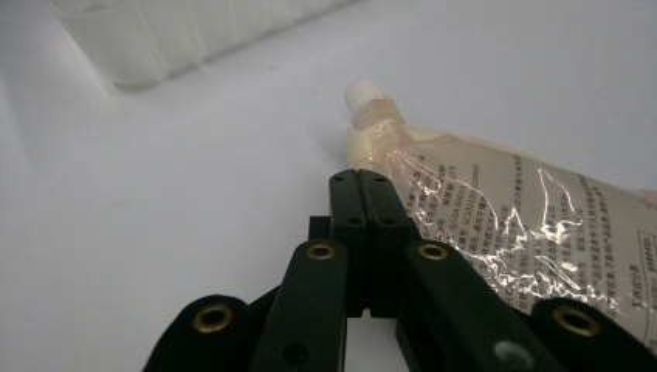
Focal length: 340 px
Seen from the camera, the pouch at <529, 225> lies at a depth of 103 millimetres.
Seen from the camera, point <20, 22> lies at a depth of 256 millimetres.
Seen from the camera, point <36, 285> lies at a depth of 136 millimetres.
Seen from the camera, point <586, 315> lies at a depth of 55 millimetres.
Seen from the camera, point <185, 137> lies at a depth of 183 millimetres.
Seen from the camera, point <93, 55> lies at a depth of 182 millimetres.
